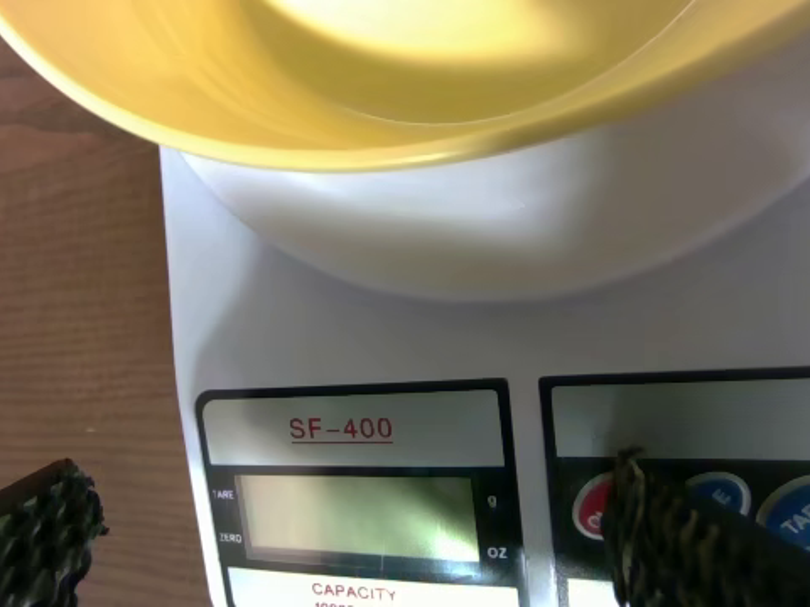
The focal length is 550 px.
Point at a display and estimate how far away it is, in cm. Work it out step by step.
Position in the image: (311, 515)
Edge pixels: (243, 519), (475, 519)
Size in the image = 475 − 243 = 232 px
True size ≈ 5.1 cm
Distance = focal length × true size / size in the image = 550 × 5.1 / 232 = 12.1 cm
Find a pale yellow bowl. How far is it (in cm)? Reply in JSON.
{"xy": [307, 85], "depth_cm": 9.6}
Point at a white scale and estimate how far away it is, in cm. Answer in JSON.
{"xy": [405, 424], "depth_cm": 10.8}
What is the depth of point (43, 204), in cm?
16.6
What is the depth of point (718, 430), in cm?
9.1
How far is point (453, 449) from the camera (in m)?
0.105
